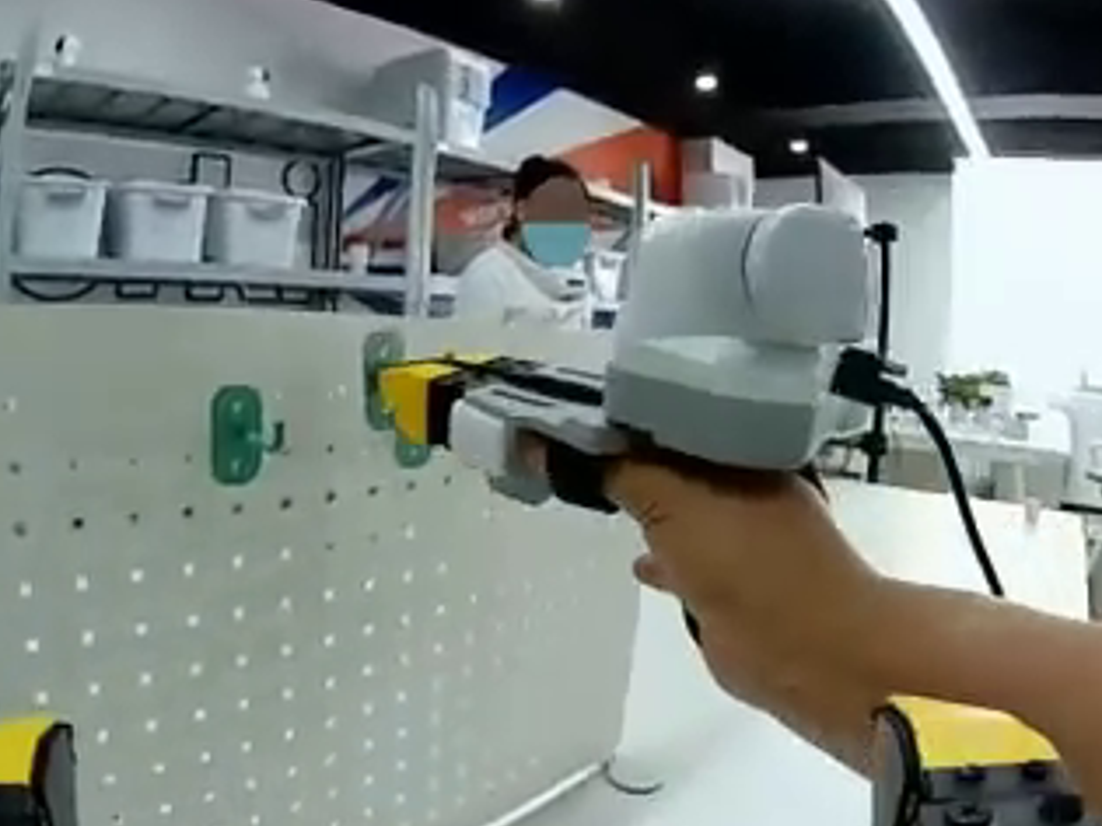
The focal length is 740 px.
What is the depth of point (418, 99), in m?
2.643
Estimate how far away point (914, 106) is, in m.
4.238
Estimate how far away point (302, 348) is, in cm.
34.2
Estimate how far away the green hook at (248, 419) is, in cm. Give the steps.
Real size ≈ 4.3 cm
Edge pixels: (248, 386), (248, 481)
Size in pixels = 481 − 386 = 95 px
Depth = focal length × real size ÷ size in pixels = 740 × 4.3 ÷ 95 = 33.5 cm
